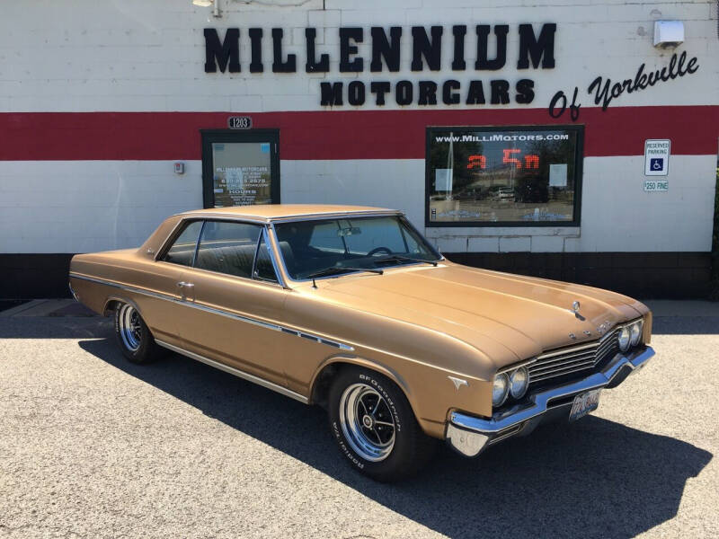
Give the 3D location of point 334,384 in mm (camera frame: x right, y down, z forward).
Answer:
(-149, 695, 3545)

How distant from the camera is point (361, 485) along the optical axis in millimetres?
3342

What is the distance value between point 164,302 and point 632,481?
3.64 m

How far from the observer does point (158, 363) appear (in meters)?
5.60

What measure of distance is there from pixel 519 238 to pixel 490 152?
1.33 meters

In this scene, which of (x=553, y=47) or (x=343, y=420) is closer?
(x=343, y=420)

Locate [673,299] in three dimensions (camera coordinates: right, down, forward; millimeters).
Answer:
(4609, 442, 8648)

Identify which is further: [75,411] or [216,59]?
[216,59]

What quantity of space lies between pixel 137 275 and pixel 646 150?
23.2 feet

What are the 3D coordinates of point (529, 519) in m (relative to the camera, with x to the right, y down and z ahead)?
(0.87, 1.27, 3.00)

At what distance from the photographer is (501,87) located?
8398 mm

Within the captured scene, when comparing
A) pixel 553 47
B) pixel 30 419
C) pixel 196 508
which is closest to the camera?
pixel 196 508

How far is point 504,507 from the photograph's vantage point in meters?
3.12

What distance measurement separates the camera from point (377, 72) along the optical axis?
8.47 meters

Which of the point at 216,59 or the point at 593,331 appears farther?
the point at 216,59

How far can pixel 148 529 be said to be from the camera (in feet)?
9.57

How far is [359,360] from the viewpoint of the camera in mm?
3301

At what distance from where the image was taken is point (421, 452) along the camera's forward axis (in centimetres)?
316

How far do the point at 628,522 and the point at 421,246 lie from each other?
2.50 metres

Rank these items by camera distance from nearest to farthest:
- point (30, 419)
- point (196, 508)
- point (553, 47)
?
point (196, 508)
point (30, 419)
point (553, 47)

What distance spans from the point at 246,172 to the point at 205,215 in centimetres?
407

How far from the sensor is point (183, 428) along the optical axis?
163 inches

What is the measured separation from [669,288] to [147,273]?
7.28m
